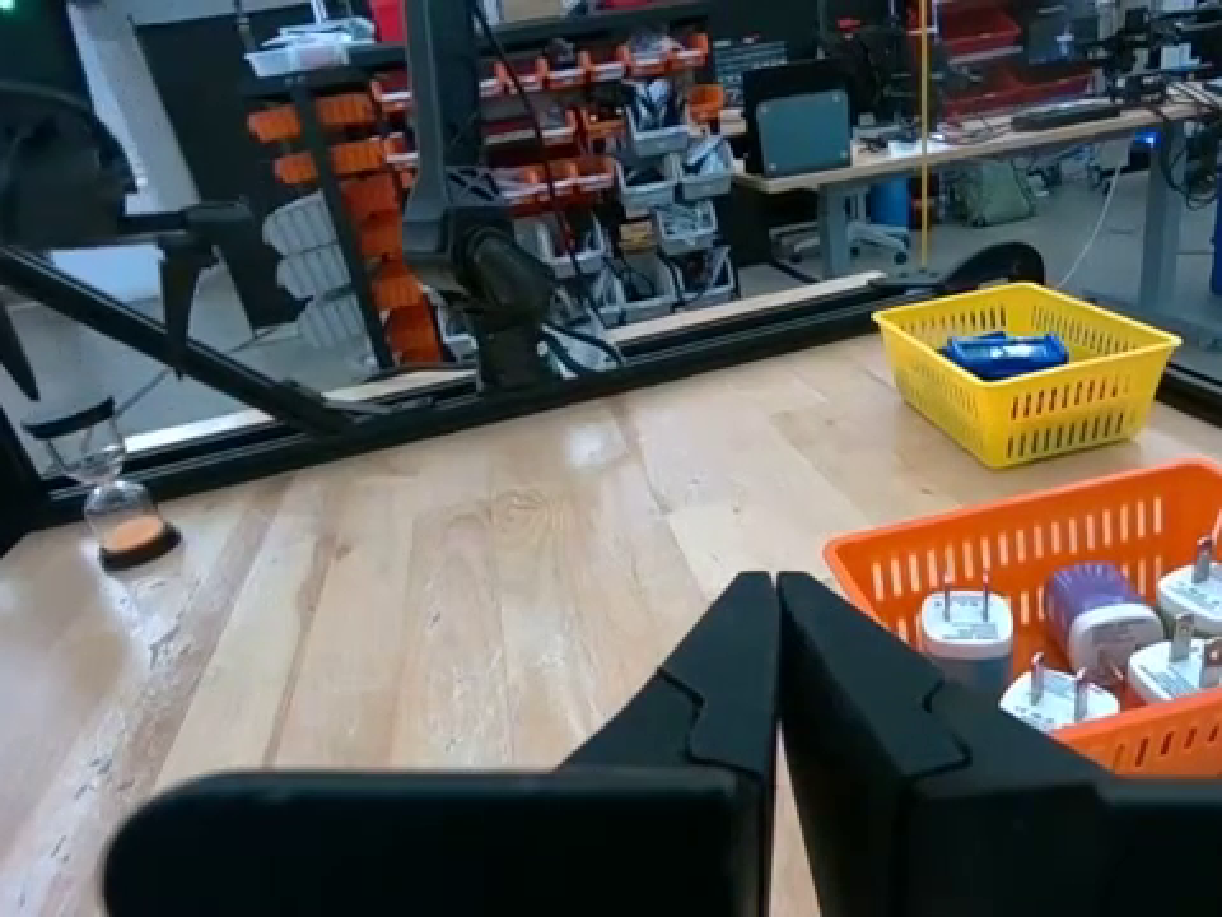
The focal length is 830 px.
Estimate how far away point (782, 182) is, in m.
1.983
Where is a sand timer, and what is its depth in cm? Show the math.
Position in the image: (80, 434)
Endpoints: (65, 409), (142, 565)
Size in pixels = √((142 - 65)² + (565 - 409)²) = 174 px
Actual size ≈ 10.0 cm
Distance = focal length × actual size / size in pixels = 830 × 10.0 / 174 = 47.7 cm
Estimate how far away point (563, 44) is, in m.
1.872
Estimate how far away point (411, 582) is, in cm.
43.5
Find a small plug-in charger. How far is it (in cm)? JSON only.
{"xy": [1210, 589], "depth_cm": 27.4}
